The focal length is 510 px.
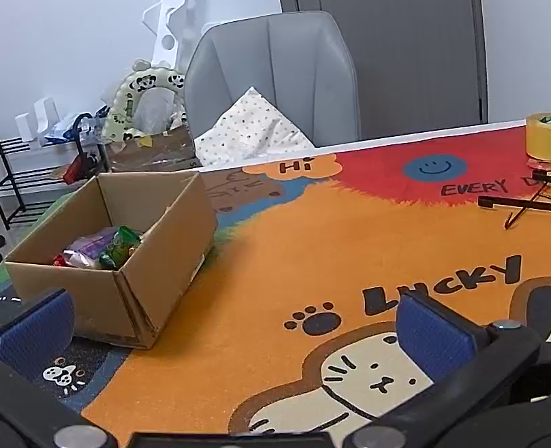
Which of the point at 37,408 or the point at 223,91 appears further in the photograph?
the point at 223,91

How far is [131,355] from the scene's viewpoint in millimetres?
482

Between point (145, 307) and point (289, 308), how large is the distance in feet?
0.473

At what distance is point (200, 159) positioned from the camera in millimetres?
1325

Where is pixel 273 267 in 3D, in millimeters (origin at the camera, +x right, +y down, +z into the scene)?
(-2, 49, 583)

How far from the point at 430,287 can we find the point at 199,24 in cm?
190.8

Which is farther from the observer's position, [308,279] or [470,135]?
[470,135]

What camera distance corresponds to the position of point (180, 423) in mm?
401

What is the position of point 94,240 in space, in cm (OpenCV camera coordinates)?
(-21.3, 2.2, 57.7)

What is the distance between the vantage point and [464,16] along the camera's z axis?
2.015 metres

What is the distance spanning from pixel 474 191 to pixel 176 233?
15.25 inches

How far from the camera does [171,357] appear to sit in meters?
0.474

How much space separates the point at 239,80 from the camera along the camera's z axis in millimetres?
1352

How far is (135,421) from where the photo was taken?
40.7cm

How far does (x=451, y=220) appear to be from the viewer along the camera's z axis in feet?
1.951

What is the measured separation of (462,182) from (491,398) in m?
0.641

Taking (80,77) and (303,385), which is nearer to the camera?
(303,385)
